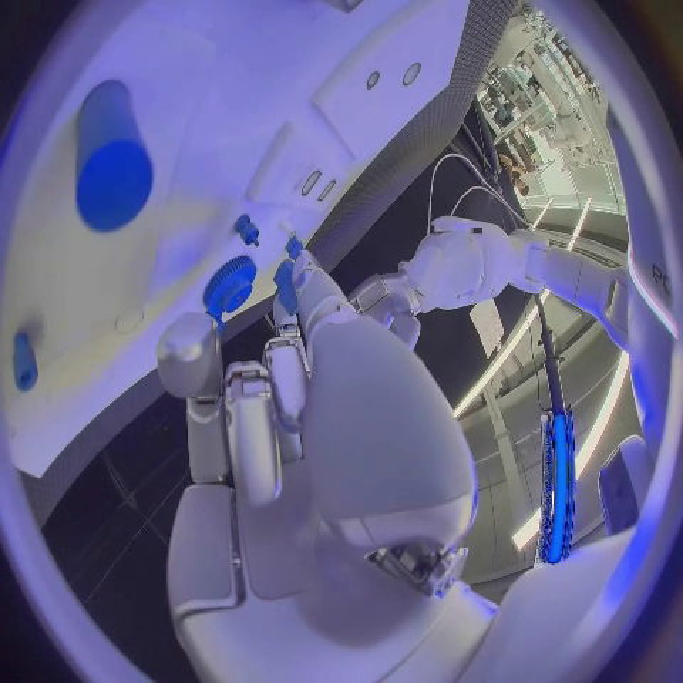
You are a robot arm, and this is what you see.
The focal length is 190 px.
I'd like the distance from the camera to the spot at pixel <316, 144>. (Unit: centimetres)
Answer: 11.5
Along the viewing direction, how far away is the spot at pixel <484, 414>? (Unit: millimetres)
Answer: 2579
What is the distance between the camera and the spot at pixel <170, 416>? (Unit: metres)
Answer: 0.509
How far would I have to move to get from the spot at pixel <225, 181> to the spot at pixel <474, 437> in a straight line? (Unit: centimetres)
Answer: 367.5
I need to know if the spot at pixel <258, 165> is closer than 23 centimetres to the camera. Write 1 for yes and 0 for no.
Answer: 1
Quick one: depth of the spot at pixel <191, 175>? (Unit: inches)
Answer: 2.6
